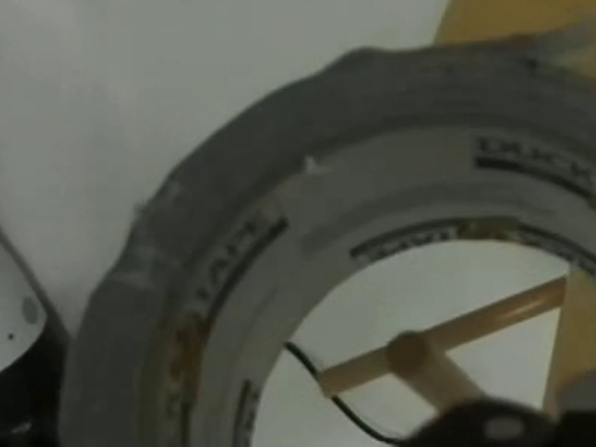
| more distant of the spot at pixel (x=57, y=246) / the spot at pixel (x=408, y=128) | the spot at pixel (x=57, y=246) |
| depth of the spot at pixel (x=203, y=324) | 16.9 cm |
| d(the spot at pixel (x=223, y=170), the spot at pixel (x=203, y=324)) | 2.3 cm |
| the spot at pixel (x=140, y=306) compared to the spot at pixel (x=527, y=334), nearer | the spot at pixel (x=140, y=306) |
| estimated depth of the spot at pixel (x=223, y=170) | 16.6 cm |
| the spot at pixel (x=169, y=333) camera range | 16.2 cm |
